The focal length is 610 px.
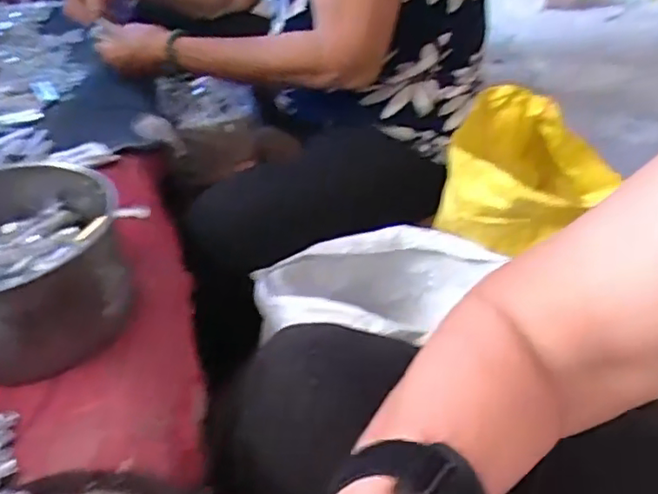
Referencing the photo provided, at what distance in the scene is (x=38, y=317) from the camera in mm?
360

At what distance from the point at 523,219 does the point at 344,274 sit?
18.3cm

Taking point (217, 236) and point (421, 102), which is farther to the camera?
point (421, 102)

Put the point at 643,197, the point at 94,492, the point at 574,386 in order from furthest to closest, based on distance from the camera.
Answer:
the point at 94,492
the point at 574,386
the point at 643,197

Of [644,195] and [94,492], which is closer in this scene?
[644,195]

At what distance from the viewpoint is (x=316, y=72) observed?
0.711 metres

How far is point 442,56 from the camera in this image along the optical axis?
29.95 inches

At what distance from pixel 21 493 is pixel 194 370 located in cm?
13.1

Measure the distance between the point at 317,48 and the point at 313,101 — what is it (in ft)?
0.228

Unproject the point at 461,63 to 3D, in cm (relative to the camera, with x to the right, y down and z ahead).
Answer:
(17.1, -23.7, 77.9)

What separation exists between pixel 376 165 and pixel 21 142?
16.10 inches

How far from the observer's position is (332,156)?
779mm

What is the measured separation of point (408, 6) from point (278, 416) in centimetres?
53.3

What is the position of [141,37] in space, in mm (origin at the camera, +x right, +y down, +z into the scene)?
(-227, -254, 740)

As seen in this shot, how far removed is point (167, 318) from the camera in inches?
17.56

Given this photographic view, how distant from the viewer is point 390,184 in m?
0.816

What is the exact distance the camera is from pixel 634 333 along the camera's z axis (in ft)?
0.814

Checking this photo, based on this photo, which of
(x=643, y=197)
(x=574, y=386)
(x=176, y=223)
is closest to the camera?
(x=643, y=197)

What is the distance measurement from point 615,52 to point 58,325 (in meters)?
2.298

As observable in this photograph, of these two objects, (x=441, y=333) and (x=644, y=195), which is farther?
(x=441, y=333)

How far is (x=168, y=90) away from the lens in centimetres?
83.4

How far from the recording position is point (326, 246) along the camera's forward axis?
1.947 feet

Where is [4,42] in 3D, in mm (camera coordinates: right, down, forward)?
(-438, -277, 829)
